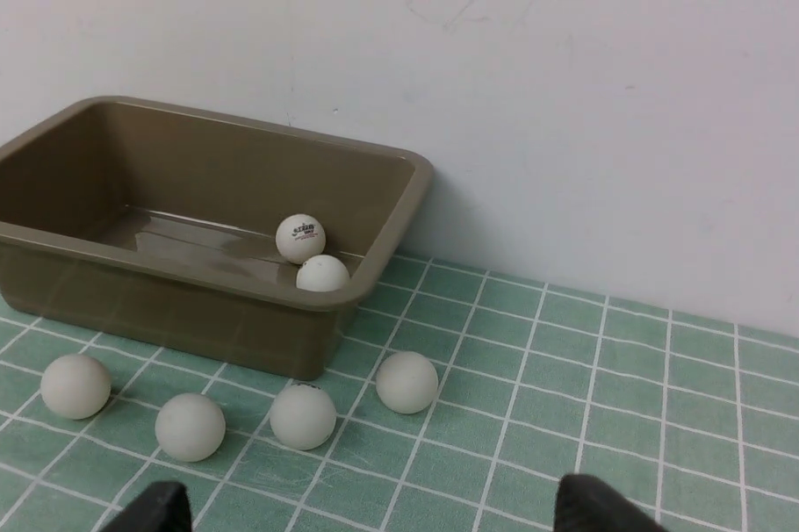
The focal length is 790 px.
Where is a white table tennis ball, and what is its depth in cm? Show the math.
Location: (75, 376)
Edge pixels: (75, 355), (75, 419)
Apparent span = 419 - 355 = 64 px
Physical span ≈ 3.9 cm
Depth = focal length × physical span / apparent span = 790 × 3.9 / 64 = 48.1 cm
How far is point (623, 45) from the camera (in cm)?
53.9
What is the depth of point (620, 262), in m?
0.63
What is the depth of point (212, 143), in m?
0.66
